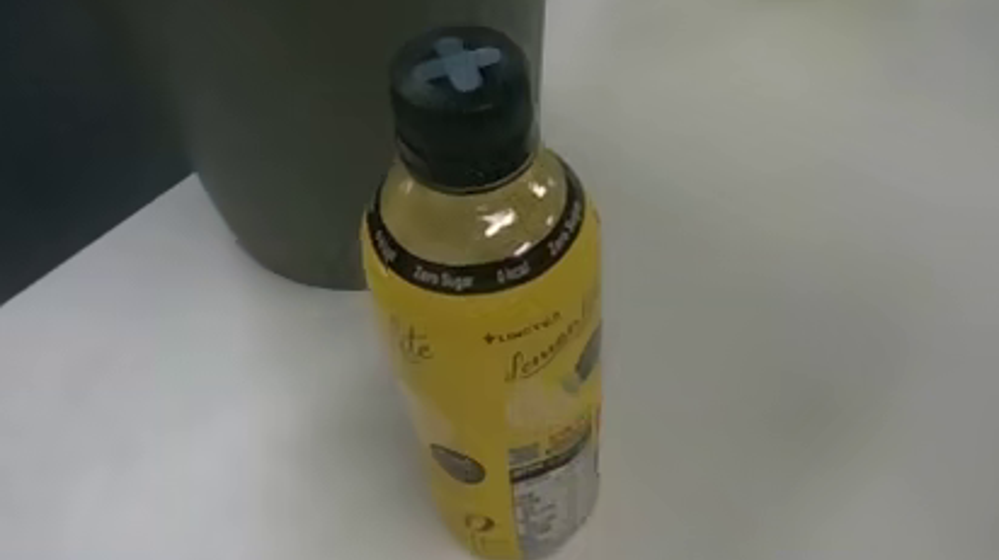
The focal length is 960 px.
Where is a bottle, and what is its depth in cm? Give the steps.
Location: (483, 275)
Endpoints: (373, 298), (596, 292)
Apparent size = sqrt((596 - 373)^2 + (298 - 292)^2) = 223 px
Real size: about 5.7 cm
Distance = focal length * real size / apparent size = 960 * 5.7 / 223 = 24.5 cm
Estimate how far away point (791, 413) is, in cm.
39.5
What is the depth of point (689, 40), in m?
0.523
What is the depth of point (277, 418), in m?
0.399
